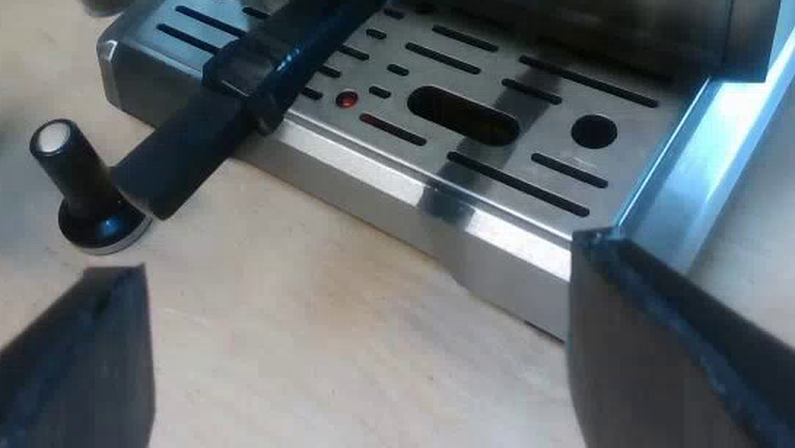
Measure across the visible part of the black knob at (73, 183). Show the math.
Physical size ≈ 7.6 cm
Edge pixels: (33, 132), (123, 247)
Size in the image = √((123 - 33)² + (247 - 132)²) = 146 px
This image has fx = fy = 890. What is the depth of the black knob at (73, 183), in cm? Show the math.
Distance from the camera = focal length × physical size / size in the image = 890 × 7.6 / 146 = 46.3 cm
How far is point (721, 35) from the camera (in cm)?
39.7
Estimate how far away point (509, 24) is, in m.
0.446
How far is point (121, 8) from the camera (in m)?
0.599
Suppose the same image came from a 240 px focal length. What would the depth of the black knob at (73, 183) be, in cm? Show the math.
Distance from the camera = focal length × physical size / size in the image = 240 × 7.6 / 146 = 12.5 cm
